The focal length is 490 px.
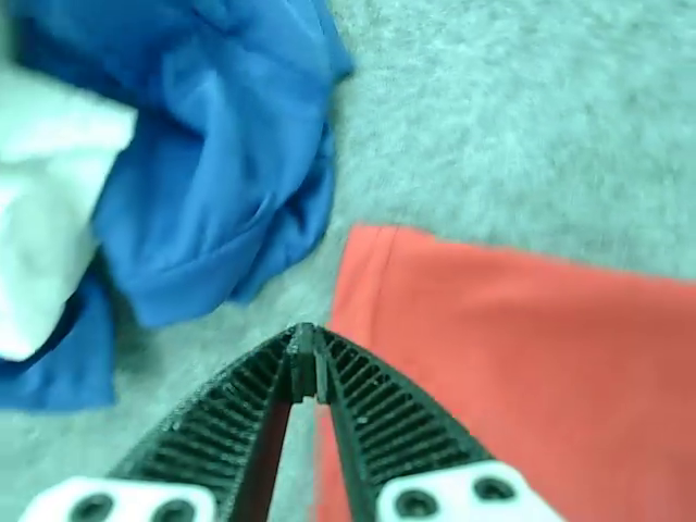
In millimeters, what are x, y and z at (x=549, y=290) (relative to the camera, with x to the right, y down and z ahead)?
(87, 14, 202)

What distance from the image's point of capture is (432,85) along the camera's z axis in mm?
201

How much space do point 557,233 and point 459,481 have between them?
151mm

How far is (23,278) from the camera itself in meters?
0.152

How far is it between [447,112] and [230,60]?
3.43 inches

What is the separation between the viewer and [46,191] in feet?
0.499

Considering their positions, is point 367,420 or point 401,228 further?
point 401,228

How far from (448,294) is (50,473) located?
0.590ft

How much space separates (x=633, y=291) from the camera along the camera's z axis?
202 mm

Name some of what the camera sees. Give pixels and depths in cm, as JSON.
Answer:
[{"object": "white cloth", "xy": [44, 207], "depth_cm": 15.2}, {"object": "blue shirt", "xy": [218, 163], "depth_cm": 16.7}]

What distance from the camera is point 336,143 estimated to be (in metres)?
0.202

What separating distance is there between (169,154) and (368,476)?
0.139 metres

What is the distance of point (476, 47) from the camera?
0.200m

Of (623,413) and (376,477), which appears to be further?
(623,413)

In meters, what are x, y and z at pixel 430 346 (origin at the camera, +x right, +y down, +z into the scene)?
(0.038, 0.037, 0.202)

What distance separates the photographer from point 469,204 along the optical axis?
0.661ft

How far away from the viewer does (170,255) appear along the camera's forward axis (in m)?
0.160
